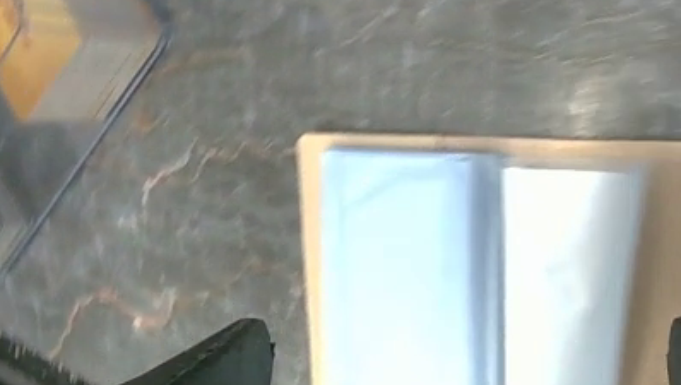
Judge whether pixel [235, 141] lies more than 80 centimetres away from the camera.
no
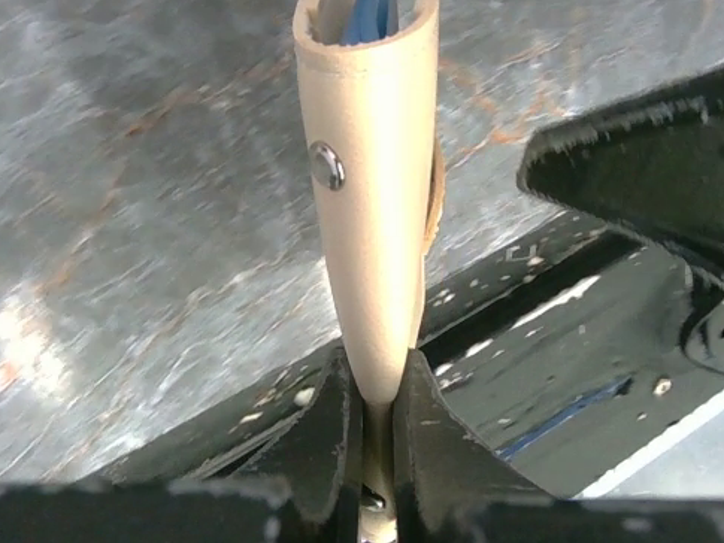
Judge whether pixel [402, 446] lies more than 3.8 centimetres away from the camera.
yes
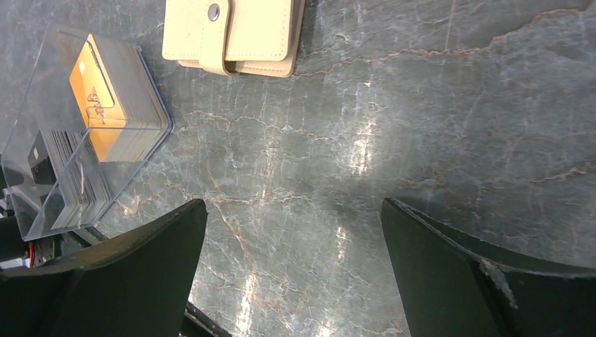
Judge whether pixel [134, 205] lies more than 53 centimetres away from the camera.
no
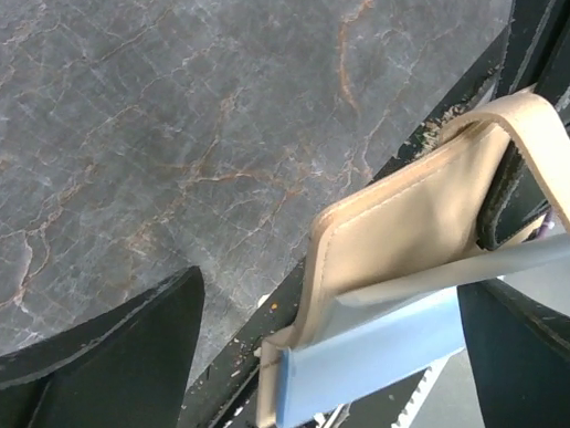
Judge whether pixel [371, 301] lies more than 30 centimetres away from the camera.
no
